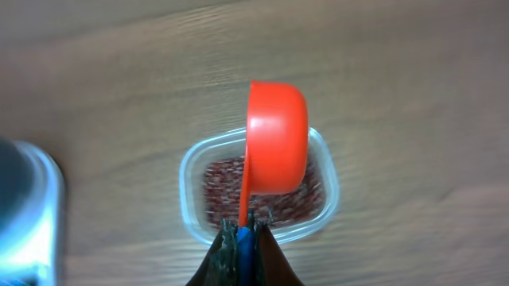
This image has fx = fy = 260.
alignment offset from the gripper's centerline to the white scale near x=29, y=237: left by 27.2 cm, down by 16.3 cm
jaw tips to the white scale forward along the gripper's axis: 16.0 cm
